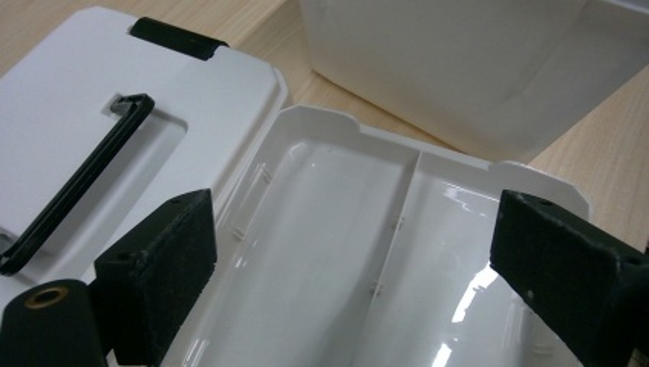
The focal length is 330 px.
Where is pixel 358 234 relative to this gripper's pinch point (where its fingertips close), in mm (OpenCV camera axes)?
(10, 22, 76)

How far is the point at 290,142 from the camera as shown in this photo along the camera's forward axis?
0.206 meters

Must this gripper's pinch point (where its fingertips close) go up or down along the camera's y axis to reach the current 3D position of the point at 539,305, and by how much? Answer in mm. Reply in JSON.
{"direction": "down", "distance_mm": 22}

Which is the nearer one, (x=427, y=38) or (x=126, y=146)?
(x=427, y=38)

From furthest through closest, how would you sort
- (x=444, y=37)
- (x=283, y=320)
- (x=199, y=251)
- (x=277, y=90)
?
(x=277, y=90)
(x=283, y=320)
(x=444, y=37)
(x=199, y=251)

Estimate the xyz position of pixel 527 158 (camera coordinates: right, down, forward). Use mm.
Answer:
(109, -14, 178)

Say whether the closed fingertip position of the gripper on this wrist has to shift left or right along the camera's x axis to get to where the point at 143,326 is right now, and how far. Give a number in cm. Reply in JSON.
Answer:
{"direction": "left", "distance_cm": 4.4}

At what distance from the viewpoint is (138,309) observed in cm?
6.2

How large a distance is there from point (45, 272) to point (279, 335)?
0.123 metres

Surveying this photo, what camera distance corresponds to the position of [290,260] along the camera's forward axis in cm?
18.6

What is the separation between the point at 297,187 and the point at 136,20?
169mm

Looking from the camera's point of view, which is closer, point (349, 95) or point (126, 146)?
point (126, 146)

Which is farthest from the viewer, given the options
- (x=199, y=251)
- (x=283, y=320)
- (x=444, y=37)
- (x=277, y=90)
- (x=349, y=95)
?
(x=349, y=95)

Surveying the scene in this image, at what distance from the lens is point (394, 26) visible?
0.157 metres

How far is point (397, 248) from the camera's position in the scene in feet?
0.604

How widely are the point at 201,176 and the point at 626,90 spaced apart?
0.281m

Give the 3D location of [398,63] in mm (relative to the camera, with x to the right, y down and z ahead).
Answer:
(39, -64, 176)

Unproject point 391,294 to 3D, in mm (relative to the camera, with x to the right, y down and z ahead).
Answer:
(35, 58, 175)

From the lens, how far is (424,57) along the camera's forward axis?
0.161m

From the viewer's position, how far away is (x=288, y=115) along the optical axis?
0.189 meters

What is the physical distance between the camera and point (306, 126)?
19.9 centimetres

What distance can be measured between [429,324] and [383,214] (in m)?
0.062

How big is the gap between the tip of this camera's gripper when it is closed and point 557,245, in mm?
58

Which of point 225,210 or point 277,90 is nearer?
point 225,210

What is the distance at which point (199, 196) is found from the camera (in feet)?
0.290

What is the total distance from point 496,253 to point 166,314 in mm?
88

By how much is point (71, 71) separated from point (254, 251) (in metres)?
0.172
